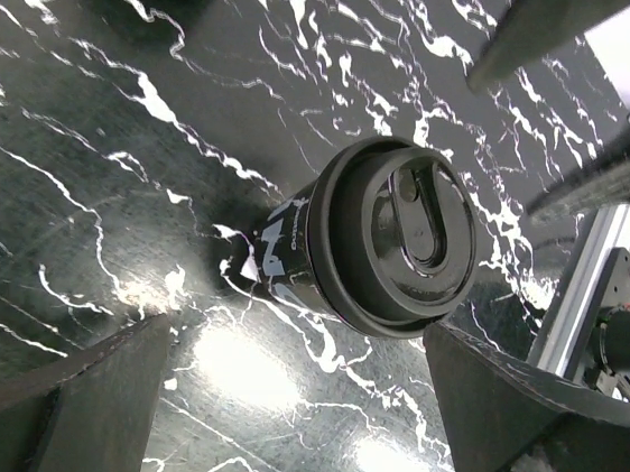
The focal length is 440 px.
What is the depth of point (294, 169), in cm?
28.0
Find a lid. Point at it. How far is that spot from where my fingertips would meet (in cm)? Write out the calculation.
Where the fingertips would meet: pixel (299, 330), depth ≈ 14.9 cm
Lid: pixel (405, 223), depth ≈ 17.8 cm
Forward = object depth − fingertip depth = 17.8 − 14.9 = 2.9 cm
Right of the fingertips ≈ 4.3 cm
Down from the fingertips ≈ -3.9 cm
Distance = √(forward² + right² + down²) = √(2.9² + 4.3² + (-3.9)²) = 6.5 cm
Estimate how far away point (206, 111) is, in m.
0.254
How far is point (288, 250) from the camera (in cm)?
20.1
